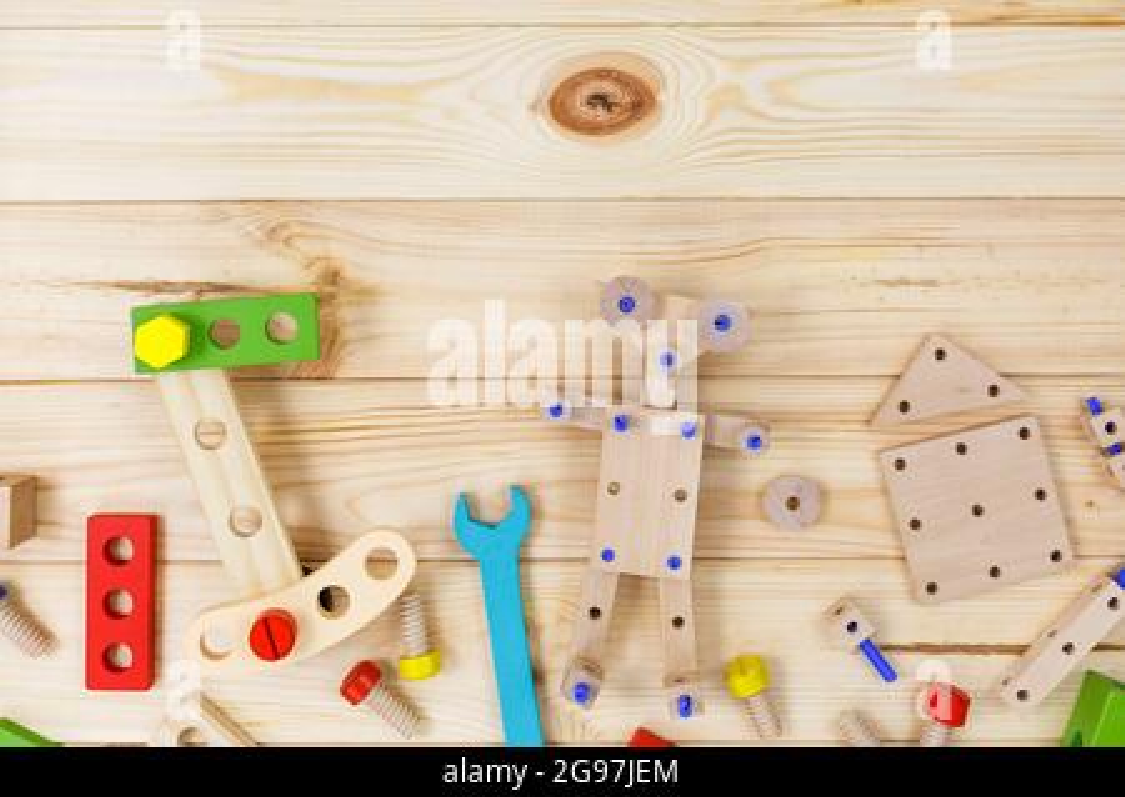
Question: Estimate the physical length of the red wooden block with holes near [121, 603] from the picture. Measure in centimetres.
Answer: approximately 8.8 cm

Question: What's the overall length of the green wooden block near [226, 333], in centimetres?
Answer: approximately 9.0 cm

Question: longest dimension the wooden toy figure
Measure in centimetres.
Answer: approximately 20.3 cm

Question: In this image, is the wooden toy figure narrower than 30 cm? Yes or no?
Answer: yes

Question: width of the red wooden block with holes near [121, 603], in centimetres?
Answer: approximately 3.4 cm

